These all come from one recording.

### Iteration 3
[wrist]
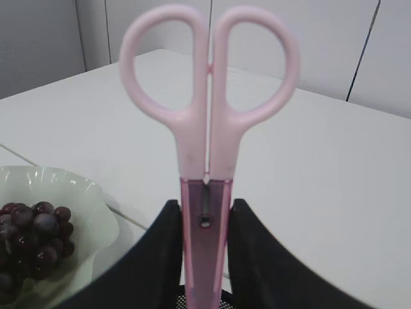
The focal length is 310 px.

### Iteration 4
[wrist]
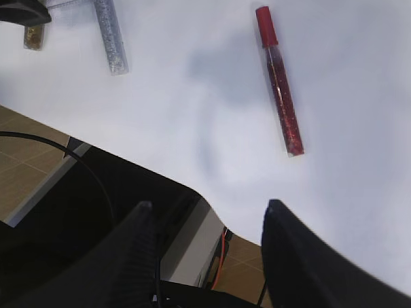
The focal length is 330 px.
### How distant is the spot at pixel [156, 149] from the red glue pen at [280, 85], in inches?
Around 5.1 in, point to point.

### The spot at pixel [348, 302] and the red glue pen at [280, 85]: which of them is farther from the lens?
The red glue pen at [280, 85] is further.

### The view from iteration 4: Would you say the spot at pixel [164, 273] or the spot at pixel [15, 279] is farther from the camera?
The spot at pixel [164, 273] is further away.

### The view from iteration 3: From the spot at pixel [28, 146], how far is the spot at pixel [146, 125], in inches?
About 7.6 in apart.

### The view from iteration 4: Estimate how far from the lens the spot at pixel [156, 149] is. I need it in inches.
Roughly 12.6 in.

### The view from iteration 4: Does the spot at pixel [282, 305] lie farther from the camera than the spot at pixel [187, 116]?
no

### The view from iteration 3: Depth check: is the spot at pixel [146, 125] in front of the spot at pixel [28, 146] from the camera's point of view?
no

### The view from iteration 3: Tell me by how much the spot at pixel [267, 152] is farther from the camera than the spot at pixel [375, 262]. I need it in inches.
About 7.0 in.

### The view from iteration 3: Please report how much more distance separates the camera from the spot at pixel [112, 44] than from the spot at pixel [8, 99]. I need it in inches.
18.4 in.

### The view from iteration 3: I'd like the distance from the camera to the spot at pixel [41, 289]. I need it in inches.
Maybe 11.9 in.

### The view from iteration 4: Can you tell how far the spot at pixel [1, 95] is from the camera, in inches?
About 13.3 in from the camera.

